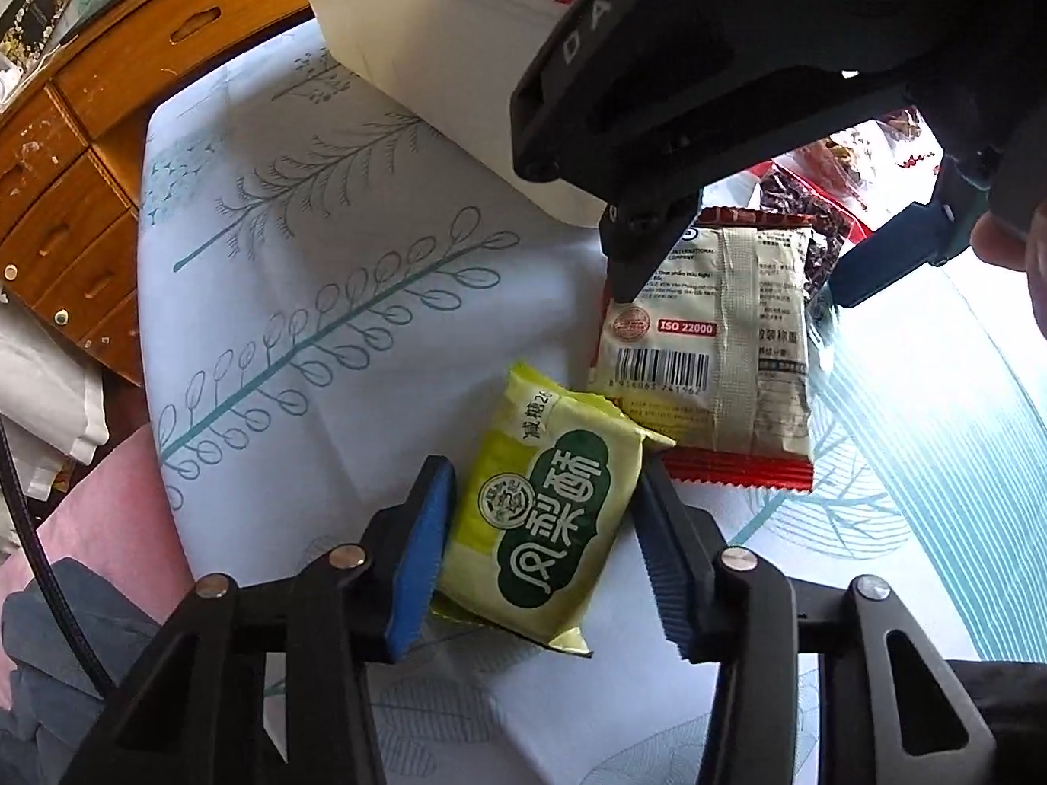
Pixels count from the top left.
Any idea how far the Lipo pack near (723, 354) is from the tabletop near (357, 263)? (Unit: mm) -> roughly 127 mm
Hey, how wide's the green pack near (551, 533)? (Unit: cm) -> roughly 3.7 cm
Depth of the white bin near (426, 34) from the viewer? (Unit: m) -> roughly 0.130 m
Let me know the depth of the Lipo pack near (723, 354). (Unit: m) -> roughly 0.124 m
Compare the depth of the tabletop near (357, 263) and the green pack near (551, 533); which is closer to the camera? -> the green pack
